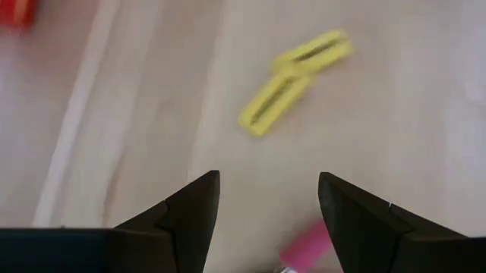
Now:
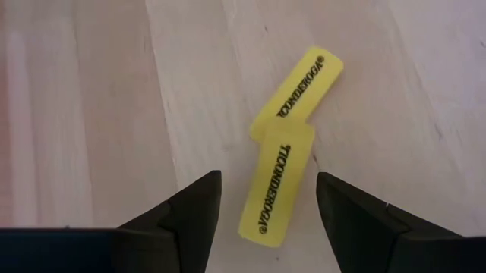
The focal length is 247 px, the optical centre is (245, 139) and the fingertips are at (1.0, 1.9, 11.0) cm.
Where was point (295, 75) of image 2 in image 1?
[310, 45]
